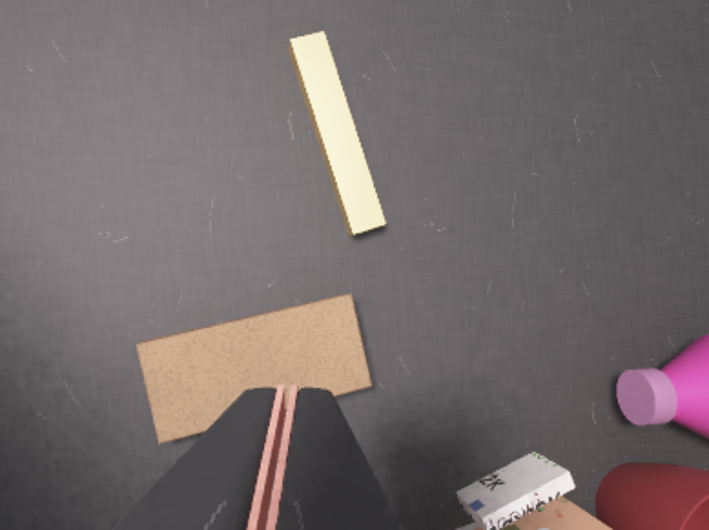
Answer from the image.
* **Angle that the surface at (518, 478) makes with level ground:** 90°
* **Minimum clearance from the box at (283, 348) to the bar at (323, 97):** 0.032m
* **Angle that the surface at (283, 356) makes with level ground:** 0°
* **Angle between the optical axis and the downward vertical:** 12°
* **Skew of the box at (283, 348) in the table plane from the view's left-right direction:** 13°
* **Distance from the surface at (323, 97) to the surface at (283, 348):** 0.134m
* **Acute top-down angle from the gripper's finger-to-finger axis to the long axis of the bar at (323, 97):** 71°
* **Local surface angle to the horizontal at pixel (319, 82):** 0°
